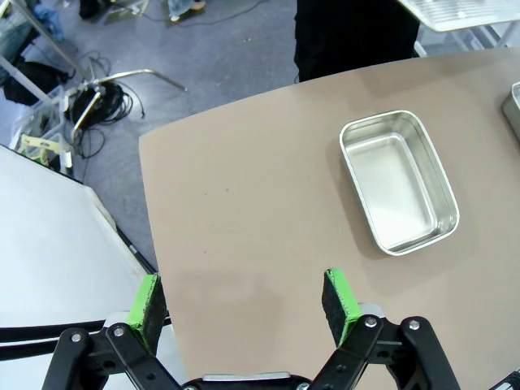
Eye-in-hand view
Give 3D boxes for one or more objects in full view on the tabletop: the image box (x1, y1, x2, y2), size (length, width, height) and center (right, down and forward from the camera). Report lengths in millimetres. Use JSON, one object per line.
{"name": "silver metal tray", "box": [340, 110, 459, 256], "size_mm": [190, 126, 38], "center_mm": [199, -19, 381]}

